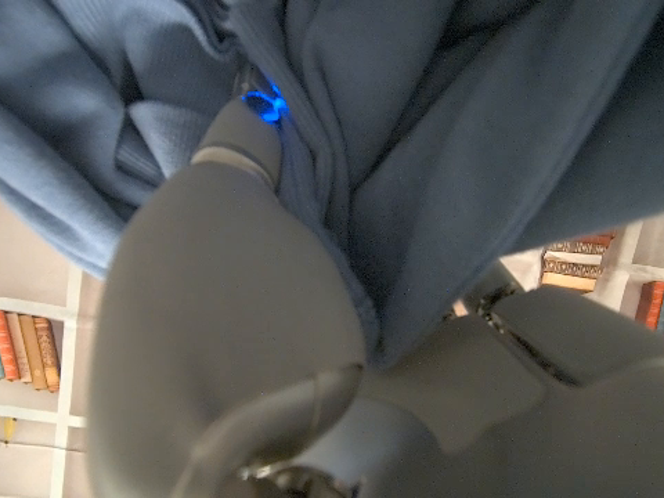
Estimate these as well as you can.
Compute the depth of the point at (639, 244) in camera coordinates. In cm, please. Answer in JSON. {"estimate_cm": 53.7}
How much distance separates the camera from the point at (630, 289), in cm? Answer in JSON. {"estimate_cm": 54.9}
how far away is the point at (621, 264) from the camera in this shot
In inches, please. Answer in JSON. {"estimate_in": 21.3}
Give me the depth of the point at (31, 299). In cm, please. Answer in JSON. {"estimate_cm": 45.2}
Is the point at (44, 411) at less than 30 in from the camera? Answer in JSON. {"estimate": true}
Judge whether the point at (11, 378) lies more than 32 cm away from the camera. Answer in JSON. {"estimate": true}
